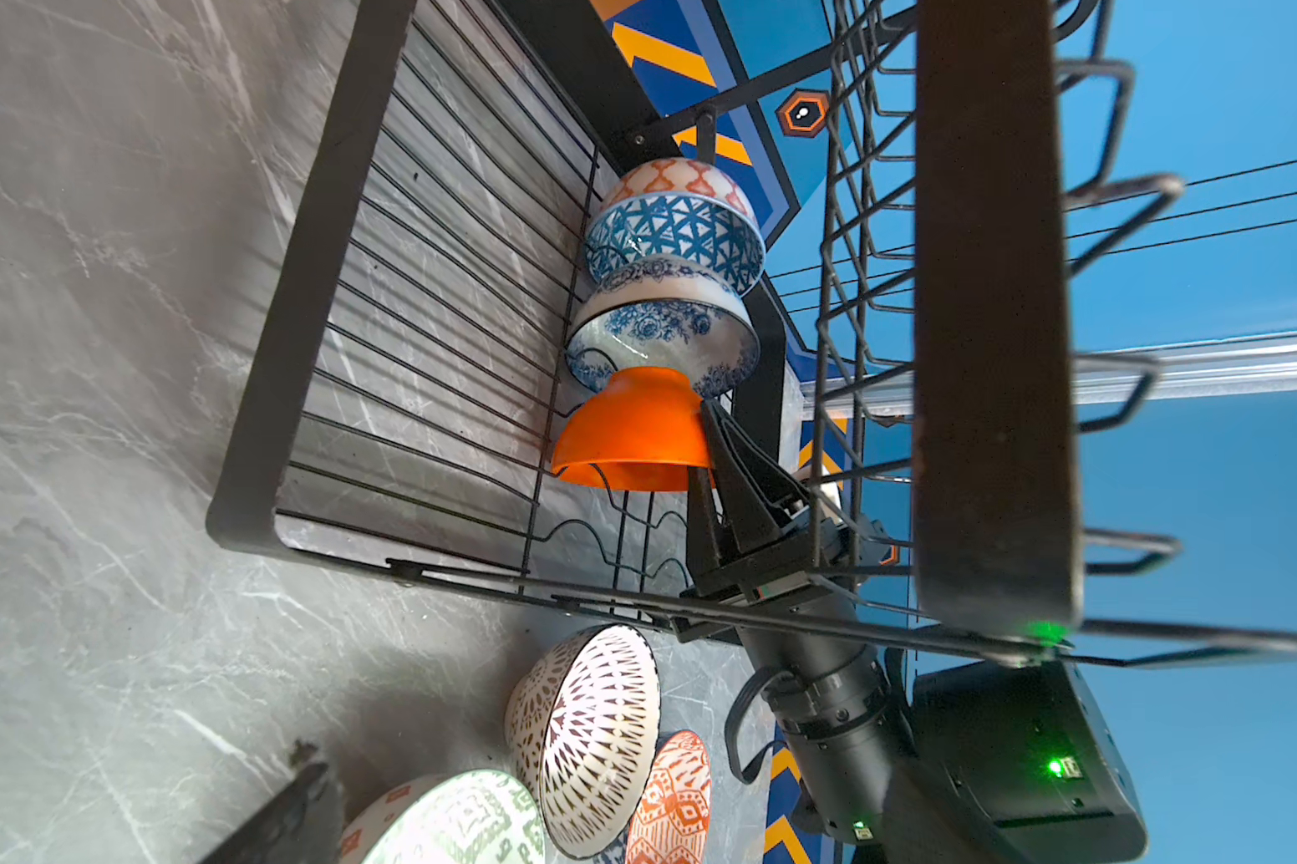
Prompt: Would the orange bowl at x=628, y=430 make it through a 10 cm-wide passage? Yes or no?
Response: yes

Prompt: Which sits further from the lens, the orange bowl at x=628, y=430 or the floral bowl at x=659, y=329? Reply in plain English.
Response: Probably the floral bowl.

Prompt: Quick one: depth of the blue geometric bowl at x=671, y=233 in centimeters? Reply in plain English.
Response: Around 32.7 cm.

